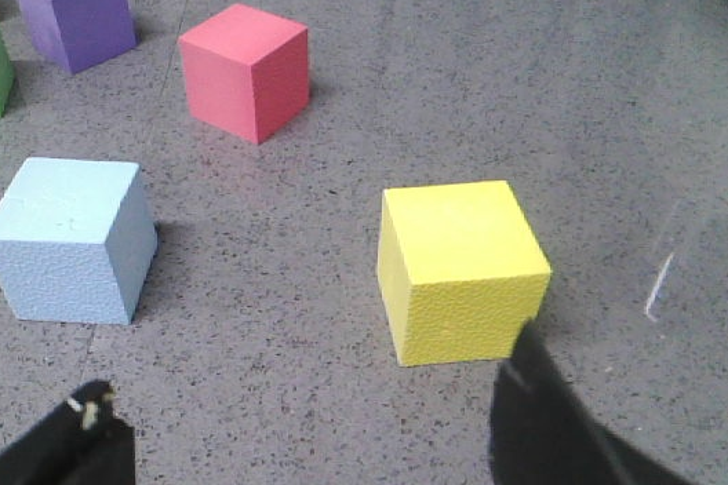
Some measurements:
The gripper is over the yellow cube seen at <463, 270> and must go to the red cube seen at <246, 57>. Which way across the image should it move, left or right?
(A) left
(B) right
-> (A) left
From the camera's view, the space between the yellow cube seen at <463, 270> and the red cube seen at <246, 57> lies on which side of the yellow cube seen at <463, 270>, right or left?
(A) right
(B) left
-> (B) left
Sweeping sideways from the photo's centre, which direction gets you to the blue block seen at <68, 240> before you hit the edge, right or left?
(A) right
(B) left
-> (B) left
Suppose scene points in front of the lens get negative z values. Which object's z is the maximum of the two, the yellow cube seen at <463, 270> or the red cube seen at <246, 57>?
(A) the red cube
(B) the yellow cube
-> (B) the yellow cube
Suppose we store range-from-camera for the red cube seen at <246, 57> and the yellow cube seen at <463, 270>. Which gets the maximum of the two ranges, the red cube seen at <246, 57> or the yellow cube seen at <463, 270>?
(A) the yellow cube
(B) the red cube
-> (B) the red cube
